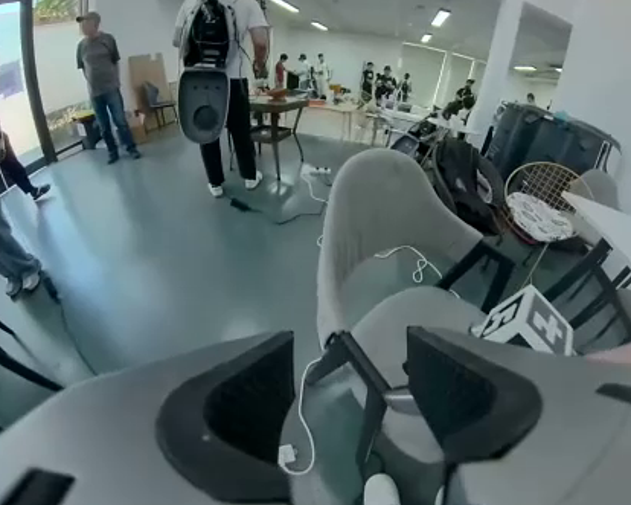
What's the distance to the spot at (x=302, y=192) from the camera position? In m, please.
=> 1.843
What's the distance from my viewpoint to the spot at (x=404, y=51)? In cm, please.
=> 390.2
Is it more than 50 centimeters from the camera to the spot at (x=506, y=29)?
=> yes
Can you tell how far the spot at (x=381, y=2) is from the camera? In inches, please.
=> 99.0
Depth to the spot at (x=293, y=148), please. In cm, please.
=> 261.3
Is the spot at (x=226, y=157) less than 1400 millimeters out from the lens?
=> no
